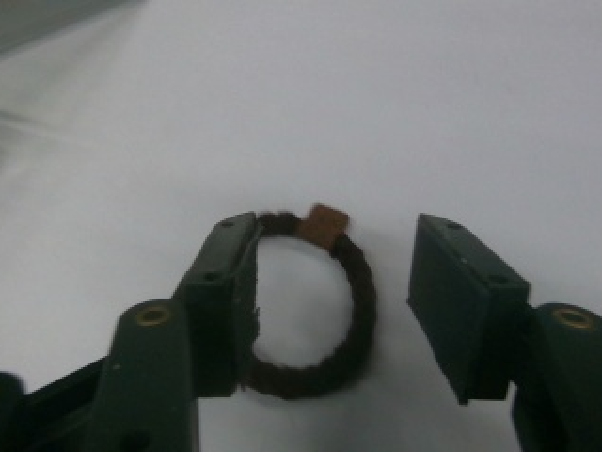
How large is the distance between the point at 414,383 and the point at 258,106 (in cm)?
12.6

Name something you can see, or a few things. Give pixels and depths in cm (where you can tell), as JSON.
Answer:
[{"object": "dark braided hair tie", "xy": [320, 311]}, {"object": "small brown tag", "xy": [324, 225], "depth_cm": 14.3}]

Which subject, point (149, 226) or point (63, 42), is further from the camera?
point (63, 42)

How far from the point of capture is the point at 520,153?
159 mm

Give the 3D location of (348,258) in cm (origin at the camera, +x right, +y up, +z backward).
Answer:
(1.6, -1.1, -13.8)

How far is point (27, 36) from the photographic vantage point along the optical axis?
21.2 centimetres

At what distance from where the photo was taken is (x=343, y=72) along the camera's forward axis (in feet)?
0.614

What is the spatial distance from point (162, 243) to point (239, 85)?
8.3 centimetres

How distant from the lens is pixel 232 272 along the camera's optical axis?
0.077 m

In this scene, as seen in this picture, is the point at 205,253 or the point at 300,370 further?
the point at 300,370

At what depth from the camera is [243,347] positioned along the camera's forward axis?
81 millimetres

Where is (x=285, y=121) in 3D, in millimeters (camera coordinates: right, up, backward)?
(-7, 44, -174)

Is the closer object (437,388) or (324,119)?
(437,388)

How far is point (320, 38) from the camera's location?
0.199 meters

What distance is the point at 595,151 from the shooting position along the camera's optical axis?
15.8 cm

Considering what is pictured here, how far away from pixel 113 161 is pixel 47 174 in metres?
0.027

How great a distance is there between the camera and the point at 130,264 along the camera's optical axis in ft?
0.472

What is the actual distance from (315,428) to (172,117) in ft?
0.447
